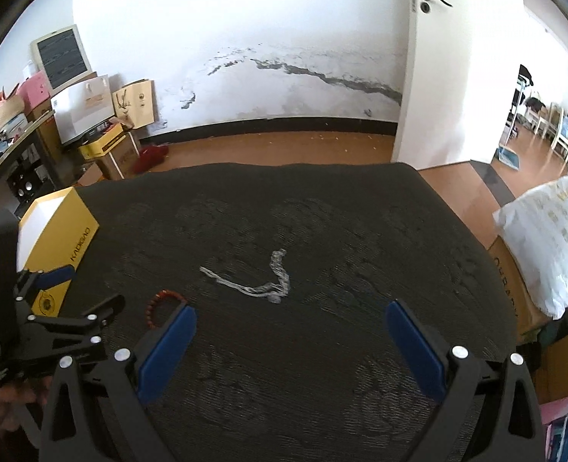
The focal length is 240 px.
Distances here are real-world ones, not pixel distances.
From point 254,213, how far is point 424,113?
1014 mm

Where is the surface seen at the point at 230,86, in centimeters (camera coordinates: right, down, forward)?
(-35.3, -94.7, 129.4)

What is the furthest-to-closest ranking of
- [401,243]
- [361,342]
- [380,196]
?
[380,196]
[401,243]
[361,342]

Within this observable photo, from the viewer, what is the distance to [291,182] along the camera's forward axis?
1.301 ft

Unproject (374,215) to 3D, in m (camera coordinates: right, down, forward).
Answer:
(0.135, -0.023, 0.330)

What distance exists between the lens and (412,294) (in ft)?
0.791

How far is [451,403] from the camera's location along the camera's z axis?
1.48 inches

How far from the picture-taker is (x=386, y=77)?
1136 mm

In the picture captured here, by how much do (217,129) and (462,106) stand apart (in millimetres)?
1595

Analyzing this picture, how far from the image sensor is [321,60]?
112.8 centimetres

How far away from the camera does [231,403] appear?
18.1 cm

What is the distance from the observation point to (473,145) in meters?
1.099

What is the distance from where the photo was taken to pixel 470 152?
3.769ft

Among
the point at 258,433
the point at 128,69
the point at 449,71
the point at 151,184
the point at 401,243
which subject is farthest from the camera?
the point at 128,69

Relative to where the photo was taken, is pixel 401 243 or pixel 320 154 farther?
pixel 320 154

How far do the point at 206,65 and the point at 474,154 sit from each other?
1899mm

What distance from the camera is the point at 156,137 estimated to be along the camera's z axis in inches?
61.96

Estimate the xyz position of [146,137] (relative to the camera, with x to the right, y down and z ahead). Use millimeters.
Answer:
(-1137, -774, 1574)

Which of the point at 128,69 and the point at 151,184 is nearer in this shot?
the point at 151,184

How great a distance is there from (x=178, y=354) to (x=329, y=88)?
155.1 cm

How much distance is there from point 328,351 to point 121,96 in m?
1.876

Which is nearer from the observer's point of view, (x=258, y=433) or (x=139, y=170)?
(x=258, y=433)

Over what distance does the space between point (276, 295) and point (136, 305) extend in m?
0.193
